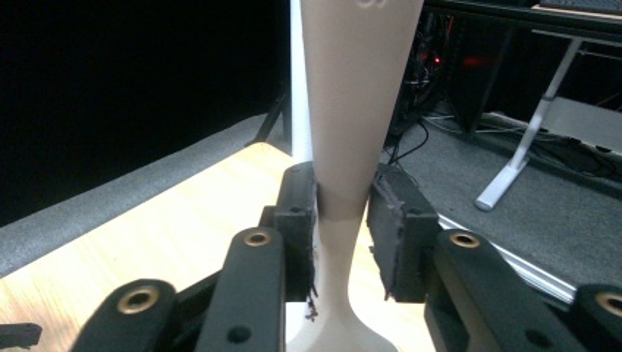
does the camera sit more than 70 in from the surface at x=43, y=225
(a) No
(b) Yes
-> (a) No
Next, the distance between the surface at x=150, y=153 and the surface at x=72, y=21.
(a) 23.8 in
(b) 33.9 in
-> (a) 23.8 in
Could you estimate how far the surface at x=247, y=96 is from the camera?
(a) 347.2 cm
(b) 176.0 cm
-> (b) 176.0 cm
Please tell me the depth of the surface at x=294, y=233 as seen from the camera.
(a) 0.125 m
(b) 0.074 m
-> (b) 0.074 m
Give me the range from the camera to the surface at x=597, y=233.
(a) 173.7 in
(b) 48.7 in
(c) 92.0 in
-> (b) 48.7 in
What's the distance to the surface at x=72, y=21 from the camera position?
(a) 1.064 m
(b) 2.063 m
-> (a) 1.064 m
